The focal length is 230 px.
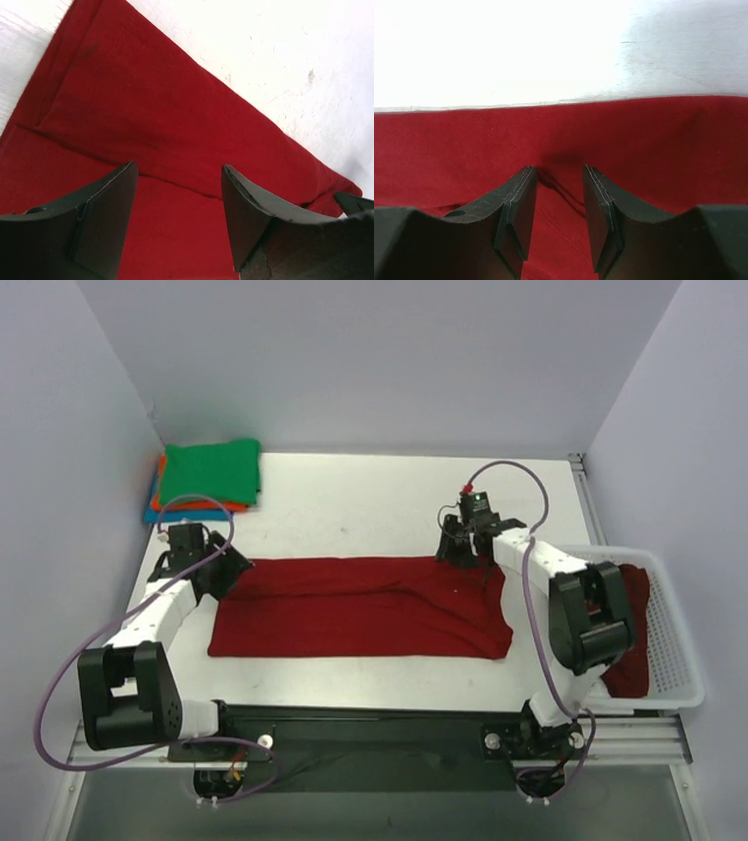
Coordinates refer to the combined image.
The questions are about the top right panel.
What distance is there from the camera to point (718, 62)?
0.402ft

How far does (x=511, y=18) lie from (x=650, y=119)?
0.347 feet

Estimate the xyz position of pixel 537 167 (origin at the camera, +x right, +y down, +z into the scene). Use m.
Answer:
(-0.015, 0.020, 0.158)

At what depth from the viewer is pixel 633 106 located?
0.131 metres

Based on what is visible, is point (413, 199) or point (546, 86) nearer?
point (546, 86)

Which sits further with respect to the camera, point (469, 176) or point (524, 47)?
point (469, 176)

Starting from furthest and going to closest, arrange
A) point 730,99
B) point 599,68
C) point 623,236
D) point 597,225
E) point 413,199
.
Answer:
point 413,199 → point 599,68 → point 730,99 → point 597,225 → point 623,236

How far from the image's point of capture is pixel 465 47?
161 millimetres

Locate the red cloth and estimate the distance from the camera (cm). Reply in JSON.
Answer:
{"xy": [462, 145], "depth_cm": 17.0}

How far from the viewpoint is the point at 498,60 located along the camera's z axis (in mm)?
158

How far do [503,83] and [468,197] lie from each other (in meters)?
0.093

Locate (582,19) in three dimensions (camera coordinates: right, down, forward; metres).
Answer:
(0.013, -0.070, 0.134)

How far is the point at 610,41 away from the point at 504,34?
0.068 m

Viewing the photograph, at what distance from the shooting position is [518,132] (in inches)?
6.11

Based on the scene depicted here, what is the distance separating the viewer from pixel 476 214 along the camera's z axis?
69 mm

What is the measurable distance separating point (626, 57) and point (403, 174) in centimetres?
20.1

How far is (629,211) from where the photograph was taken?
0.073 metres

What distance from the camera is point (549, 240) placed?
0.174 metres
